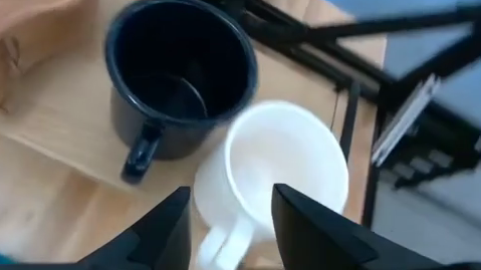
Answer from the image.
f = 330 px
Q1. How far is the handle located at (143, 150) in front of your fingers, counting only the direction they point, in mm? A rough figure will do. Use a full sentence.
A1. Projected onto the approach axis, the distance from the fingertips to the handle located at (143, 150) comes to 92 mm.

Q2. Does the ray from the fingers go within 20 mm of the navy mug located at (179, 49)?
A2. no

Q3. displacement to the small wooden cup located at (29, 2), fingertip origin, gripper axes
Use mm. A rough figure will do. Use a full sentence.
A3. The TCP reaches the small wooden cup located at (29, 2) after a tool-frame translation of 127 mm left, 70 mm up and 141 mm forward.

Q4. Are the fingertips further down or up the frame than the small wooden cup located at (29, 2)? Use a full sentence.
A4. The fingertips are further down in the frame.

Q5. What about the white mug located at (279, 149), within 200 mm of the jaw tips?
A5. yes

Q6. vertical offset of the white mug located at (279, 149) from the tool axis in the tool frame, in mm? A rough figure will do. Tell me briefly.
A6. Move the gripper 24 mm down.

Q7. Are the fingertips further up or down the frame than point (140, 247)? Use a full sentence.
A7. In the frame, the fingertips appear further up.

